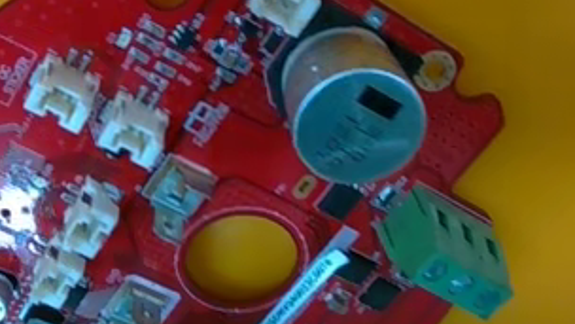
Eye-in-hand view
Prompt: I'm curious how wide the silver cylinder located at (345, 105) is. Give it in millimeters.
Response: Approx. 15 mm

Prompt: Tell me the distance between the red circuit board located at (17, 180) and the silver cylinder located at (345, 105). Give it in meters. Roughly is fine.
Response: Approx. 0.05 m

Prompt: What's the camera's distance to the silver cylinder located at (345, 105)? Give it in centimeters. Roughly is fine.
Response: Approx. 9 cm

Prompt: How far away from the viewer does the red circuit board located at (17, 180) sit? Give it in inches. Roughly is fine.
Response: Approx. 4 in

